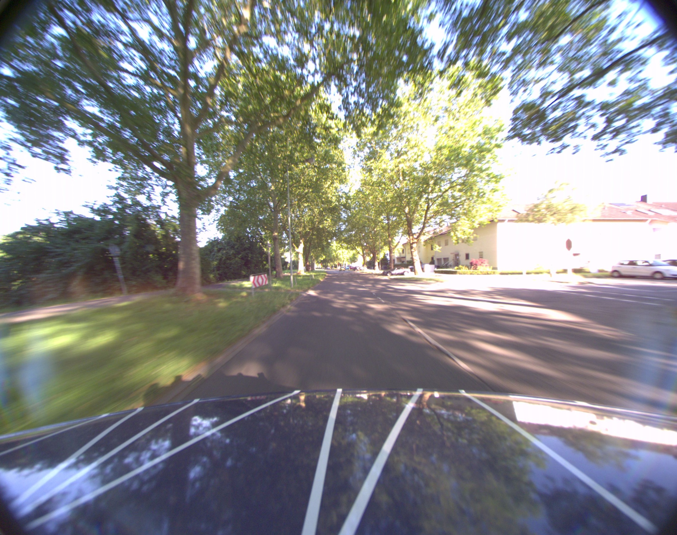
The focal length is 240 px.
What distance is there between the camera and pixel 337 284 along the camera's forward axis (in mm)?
21155

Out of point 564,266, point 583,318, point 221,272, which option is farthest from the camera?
point 564,266

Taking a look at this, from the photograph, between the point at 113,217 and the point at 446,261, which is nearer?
the point at 113,217

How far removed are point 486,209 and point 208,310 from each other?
22202 millimetres

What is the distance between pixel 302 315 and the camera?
8.47m

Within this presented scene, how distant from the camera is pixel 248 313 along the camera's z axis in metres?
7.63

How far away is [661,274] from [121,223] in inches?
1492

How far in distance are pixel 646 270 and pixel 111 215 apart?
38.7 meters

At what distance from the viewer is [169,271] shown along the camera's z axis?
17065 mm

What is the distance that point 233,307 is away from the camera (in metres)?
8.50

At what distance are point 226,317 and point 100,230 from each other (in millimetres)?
13627

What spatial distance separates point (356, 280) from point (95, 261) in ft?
66.0

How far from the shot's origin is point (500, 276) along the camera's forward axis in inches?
1023

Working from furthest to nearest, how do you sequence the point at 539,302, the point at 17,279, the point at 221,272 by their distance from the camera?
the point at 221,272 > the point at 17,279 > the point at 539,302

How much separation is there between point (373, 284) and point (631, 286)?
16.3 metres

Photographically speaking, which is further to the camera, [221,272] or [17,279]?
[221,272]

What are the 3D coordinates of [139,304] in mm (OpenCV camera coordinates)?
(-7418, 1281, 8809)

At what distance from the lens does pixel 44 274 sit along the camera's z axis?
13.3m

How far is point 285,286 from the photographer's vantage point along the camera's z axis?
16.9 m

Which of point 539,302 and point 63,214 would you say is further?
point 63,214

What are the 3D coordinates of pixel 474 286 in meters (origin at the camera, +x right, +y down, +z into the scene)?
(9.08, 1.12, 16.04)

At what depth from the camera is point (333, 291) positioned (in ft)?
50.9

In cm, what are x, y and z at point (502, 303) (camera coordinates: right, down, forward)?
(650, 135, 951)
